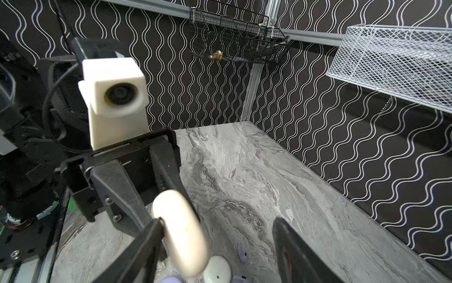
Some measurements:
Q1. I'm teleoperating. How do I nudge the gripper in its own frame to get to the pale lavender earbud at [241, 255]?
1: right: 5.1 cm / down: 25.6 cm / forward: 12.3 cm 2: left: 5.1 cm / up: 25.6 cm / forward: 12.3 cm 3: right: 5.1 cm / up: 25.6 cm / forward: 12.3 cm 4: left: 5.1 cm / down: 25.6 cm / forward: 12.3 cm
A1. 1

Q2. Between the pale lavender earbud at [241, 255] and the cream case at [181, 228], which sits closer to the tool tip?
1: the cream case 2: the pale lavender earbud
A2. 1

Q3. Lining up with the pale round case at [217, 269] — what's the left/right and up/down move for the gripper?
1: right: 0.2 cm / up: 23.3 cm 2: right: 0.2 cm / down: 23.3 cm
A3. 2

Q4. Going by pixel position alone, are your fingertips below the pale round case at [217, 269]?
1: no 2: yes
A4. 1

